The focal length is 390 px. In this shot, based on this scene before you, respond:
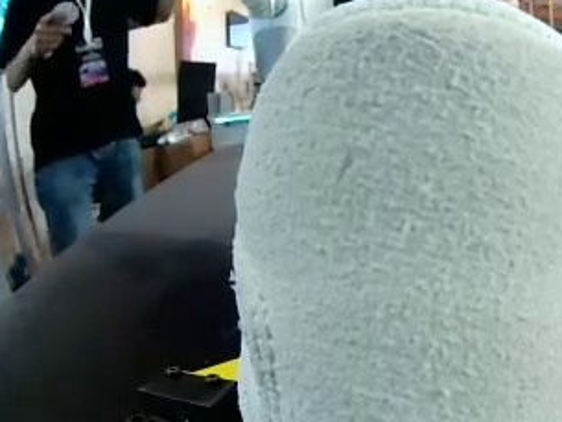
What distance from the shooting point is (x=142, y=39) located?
3.624 metres

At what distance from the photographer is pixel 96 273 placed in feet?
1.004

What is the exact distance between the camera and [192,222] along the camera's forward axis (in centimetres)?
39.5

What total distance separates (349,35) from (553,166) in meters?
0.033

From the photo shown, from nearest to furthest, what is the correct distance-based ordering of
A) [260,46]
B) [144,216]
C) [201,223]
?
1. [201,223]
2. [144,216]
3. [260,46]

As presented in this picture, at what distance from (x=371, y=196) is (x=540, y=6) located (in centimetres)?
688.9

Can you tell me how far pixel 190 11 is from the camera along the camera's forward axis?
4.319 meters

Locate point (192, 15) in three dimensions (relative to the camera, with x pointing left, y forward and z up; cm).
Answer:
(127.9, 435.1, 233.4)

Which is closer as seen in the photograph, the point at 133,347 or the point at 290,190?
the point at 290,190

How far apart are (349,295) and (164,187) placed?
558 mm

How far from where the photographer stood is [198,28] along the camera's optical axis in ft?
14.627

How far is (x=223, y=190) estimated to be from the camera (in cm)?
49.5

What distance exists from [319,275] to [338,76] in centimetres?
2.6

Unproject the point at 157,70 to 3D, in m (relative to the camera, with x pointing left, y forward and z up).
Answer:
(1.459, 3.958, 1.467)

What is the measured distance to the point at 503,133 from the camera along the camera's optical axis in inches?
1.62

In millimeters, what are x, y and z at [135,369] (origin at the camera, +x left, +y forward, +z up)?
(83, 183, -79)

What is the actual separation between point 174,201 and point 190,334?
29.6 centimetres

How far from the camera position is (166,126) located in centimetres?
205.1

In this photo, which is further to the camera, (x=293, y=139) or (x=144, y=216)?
(x=144, y=216)

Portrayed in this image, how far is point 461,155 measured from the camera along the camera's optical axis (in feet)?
0.139

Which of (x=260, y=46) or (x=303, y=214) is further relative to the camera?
(x=260, y=46)

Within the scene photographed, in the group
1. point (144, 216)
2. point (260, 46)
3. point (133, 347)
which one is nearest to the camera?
point (133, 347)
